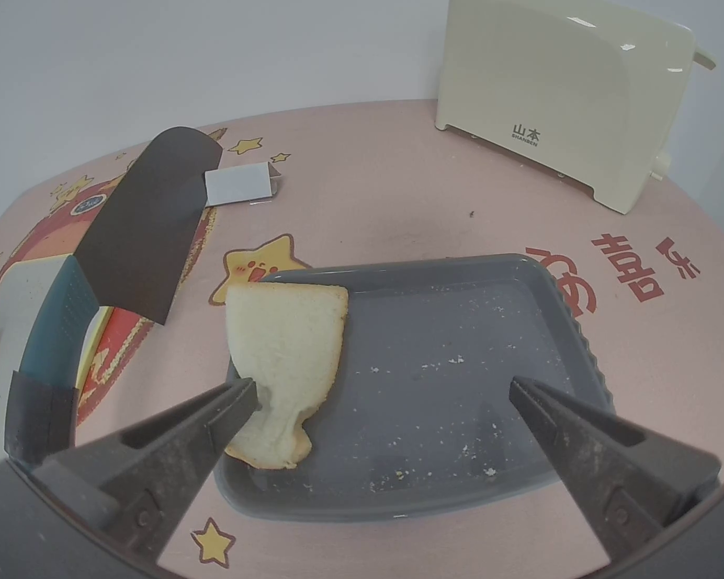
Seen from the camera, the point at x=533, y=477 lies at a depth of 8.6 cm.
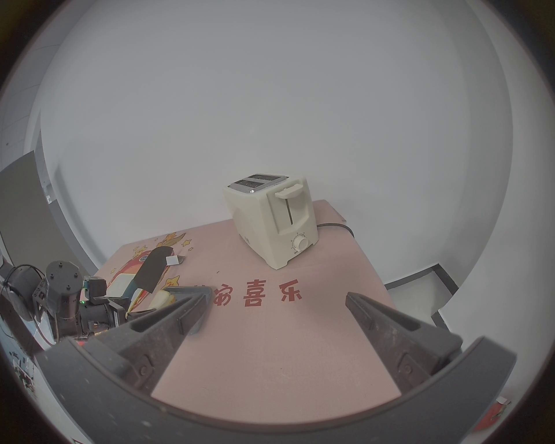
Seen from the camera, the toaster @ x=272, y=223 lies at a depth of 26.5 cm.
